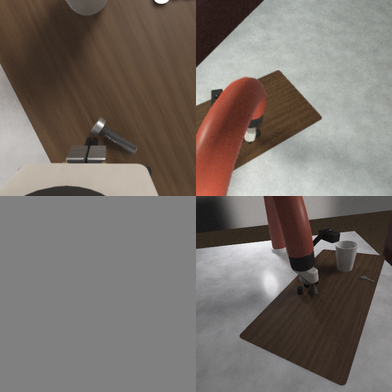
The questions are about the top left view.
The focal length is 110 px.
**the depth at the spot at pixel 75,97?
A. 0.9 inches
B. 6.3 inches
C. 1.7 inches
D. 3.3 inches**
B. 6.3 inches

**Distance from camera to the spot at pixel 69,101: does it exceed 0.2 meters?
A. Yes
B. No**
B. No

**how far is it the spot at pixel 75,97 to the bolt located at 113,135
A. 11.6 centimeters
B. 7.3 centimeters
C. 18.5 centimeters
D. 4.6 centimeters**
B. 7.3 centimeters

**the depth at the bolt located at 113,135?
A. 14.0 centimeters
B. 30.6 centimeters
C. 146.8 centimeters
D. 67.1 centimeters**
A. 14.0 centimeters

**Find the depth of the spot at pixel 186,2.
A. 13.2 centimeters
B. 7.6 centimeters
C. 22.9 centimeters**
A. 13.2 centimeters

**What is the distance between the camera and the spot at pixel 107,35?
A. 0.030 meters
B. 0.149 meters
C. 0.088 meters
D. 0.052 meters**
B. 0.149 meters

